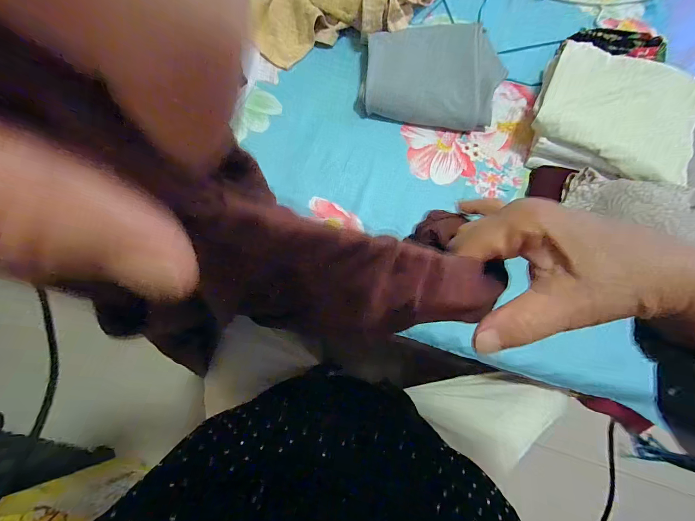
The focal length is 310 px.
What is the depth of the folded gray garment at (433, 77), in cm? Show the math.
Endpoints: (362, 78), (505, 77)
Real span ≈ 28.3 cm
Span in the image = √((505 − 362)² + (78 − 77)²) = 143 px
Distance = focal length × real span ÷ span in the image = 310 × 28.3 ÷ 143 = 61.3 cm
